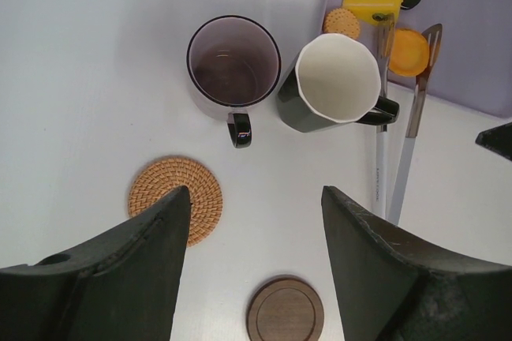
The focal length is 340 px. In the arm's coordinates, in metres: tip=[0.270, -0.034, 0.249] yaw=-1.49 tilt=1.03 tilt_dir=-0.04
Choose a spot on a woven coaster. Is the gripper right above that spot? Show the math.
Woven coaster: at (175, 171)
Spot straight below the gripper: (216, 198)
Gap right in the image: about -0.046 m
Gap up in the image: about 0.029 m
Image right, in the arm's axes = (cos(yaw), sin(yaw)) = (cos(-1.49), sin(-1.49)) = (0.081, -0.997)
Image up, in the arm's axes = (-sin(yaw), cos(yaw)) = (0.997, 0.081)
Move = gap right * image right + gap up * image up = -0.046 * (0.081, -0.997) + 0.029 * (0.997, 0.081) = (0.025, 0.048) m
New position = tip + move = (0.270, -0.034) + (0.025, 0.048) = (0.295, 0.014) m
Distance to move = sqrt(0.025^2 + 0.048^2) = 0.054 m
Lined up (within 0.02 m)? 0.054 >= 0.02, so no
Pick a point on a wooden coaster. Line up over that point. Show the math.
Wooden coaster: at (284, 316)
Spot straight below the gripper: (216, 198)
Gap right in the image: about 0.077 m
Gap up in the image: about -0.134 m
Image right, in the arm's axes = (cos(yaw), sin(yaw)) = (cos(-1.49), sin(-1.49)) = (0.081, -0.997)
Image up, in the arm's axes = (-sin(yaw), cos(yaw)) = (0.997, 0.081)
Move = gap right * image right + gap up * image up = 0.077 * (0.081, -0.997) + (-0.134) * (0.997, 0.081) = (-0.127, -0.088) m
New position = tip + move = (0.270, -0.034) + (-0.127, -0.088) = (0.143, -0.122) m
Distance to move = sqrt((-0.127)^2 + (-0.088)^2) = 0.155 m
Lined up already (within 0.02 m)? 0.155 >= 0.02, so no
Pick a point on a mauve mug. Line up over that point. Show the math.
Mauve mug: at (233, 58)
Spot straight below the gripper: (216, 198)
Gap right in the image: about 0.017 m
Gap up in the image: about 0.160 m
Image right, in the arm's axes = (cos(yaw), sin(yaw)) = (cos(-1.49), sin(-1.49)) = (0.081, -0.997)
Image up, in the arm's axes = (-sin(yaw), cos(yaw)) = (0.997, 0.081)
Move = gap right * image right + gap up * image up = 0.017 * (0.081, -0.997) + 0.160 * (0.997, 0.081) = (0.161, -0.004) m
New position = tip + move = (0.270, -0.034) + (0.161, -0.004) = (0.431, -0.038) m
Distance to move = sqrt(0.161^2 + (-0.004)^2) = 0.161 m
Lined up already (within 0.02 m)? 0.161 >= 0.02, so no
